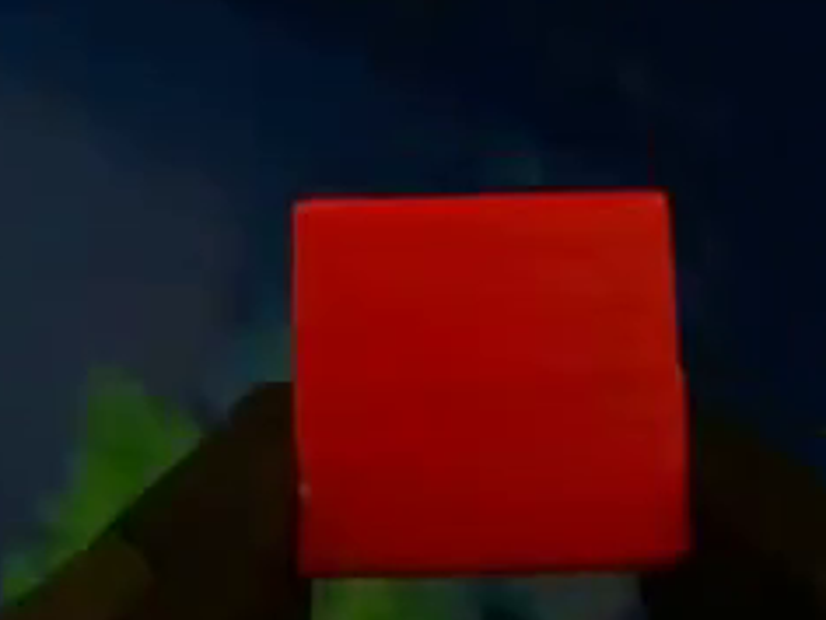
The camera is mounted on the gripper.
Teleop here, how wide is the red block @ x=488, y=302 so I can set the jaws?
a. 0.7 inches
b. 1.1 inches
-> b
